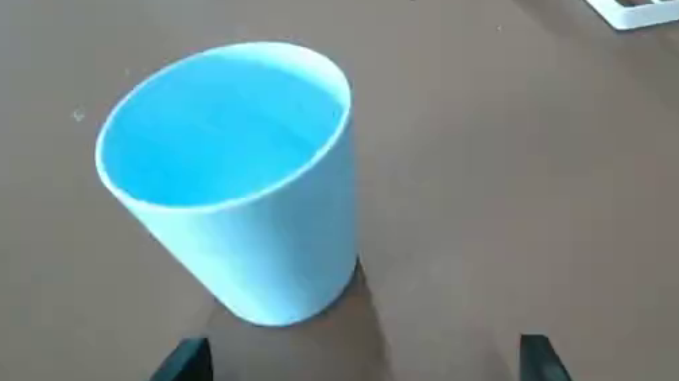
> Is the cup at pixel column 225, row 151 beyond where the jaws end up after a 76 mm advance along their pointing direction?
no
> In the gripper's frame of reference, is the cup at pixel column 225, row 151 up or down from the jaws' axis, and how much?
up 51 mm
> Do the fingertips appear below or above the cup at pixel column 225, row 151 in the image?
below
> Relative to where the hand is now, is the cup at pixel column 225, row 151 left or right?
left
